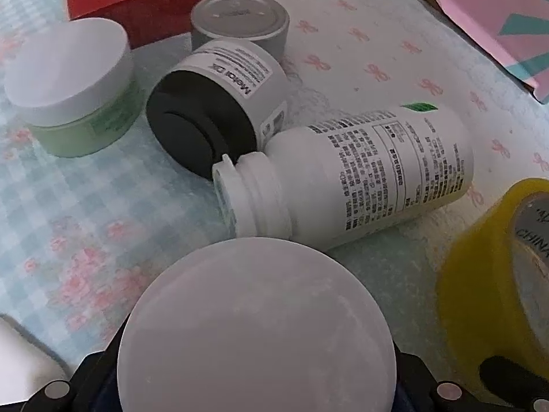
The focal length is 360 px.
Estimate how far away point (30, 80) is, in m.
0.141
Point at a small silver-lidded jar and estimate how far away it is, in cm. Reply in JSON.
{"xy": [255, 18], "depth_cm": 16.7}
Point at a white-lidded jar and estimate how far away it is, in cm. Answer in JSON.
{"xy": [326, 184], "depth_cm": 12.0}
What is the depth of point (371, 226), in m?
0.134
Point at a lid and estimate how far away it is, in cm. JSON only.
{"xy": [69, 70], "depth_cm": 14.3}
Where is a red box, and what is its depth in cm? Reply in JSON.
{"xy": [153, 0], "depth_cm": 17.8}
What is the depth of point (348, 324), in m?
0.083
